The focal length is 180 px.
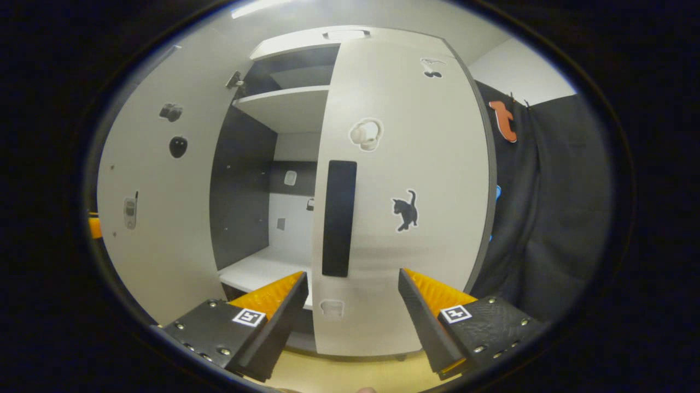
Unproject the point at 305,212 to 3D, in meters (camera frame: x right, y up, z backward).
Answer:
(-0.142, -0.042, -0.540)

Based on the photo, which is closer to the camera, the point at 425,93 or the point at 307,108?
the point at 425,93

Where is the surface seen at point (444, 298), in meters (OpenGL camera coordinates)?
(0.062, -0.073, -0.085)

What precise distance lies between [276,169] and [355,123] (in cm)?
41.6

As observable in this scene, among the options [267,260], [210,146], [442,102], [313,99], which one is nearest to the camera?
[442,102]

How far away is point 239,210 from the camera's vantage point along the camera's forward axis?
389 millimetres

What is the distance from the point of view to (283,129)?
1.609 feet

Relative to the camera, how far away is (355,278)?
0.704 ft

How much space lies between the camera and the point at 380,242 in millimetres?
210

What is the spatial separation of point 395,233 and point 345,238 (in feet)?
0.230

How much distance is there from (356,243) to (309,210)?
1.160 feet

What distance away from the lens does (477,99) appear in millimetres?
192

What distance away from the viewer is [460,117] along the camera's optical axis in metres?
0.198

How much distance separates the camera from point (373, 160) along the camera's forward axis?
207 millimetres

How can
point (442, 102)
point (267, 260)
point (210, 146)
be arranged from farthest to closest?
1. point (267, 260)
2. point (210, 146)
3. point (442, 102)

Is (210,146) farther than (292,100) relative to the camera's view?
No

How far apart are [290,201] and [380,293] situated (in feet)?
1.417

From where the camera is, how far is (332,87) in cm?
20.9

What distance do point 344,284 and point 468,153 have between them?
0.899 ft

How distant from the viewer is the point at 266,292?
0.099 metres

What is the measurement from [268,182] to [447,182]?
1.692 ft

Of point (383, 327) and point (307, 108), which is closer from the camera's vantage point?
point (383, 327)

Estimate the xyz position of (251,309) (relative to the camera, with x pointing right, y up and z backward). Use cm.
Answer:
(-6.0, -7.6, -7.4)
